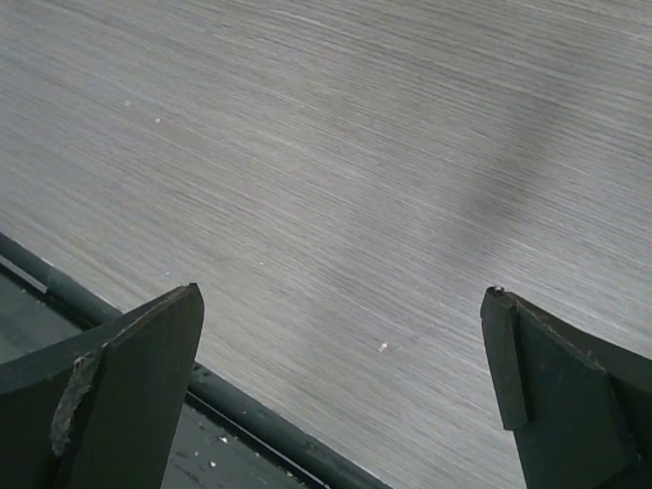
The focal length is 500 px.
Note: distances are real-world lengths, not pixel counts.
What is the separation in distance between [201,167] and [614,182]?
28.8 cm

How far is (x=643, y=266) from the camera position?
0.904 ft

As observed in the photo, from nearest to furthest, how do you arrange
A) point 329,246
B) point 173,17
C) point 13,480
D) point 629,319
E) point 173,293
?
point 13,480, point 173,293, point 629,319, point 329,246, point 173,17

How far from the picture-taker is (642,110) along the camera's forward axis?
26.5 cm

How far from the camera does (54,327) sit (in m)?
0.49

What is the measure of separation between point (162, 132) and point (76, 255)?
0.500 ft

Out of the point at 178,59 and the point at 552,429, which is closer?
the point at 552,429

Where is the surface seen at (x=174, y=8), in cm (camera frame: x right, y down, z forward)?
(-11.6, -18.1, 38.6)

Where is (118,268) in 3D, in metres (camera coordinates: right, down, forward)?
(-0.182, 0.021, 0.449)

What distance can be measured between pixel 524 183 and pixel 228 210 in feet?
0.71

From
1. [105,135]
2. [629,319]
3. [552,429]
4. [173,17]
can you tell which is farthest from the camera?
[105,135]

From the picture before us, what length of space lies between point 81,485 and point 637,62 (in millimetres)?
309

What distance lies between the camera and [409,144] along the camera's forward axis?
324 mm

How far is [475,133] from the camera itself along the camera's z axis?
0.30 m

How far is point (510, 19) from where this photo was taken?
0.943 feet

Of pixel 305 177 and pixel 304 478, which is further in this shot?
pixel 304 478

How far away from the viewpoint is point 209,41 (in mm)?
377

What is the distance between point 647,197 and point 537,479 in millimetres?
223

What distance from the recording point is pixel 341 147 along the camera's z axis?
0.34 metres

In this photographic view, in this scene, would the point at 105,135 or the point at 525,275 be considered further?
the point at 105,135

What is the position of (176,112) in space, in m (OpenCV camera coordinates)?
(-0.118, -0.104, 0.399)

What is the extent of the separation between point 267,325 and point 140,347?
0.28m

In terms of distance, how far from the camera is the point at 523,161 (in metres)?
0.30
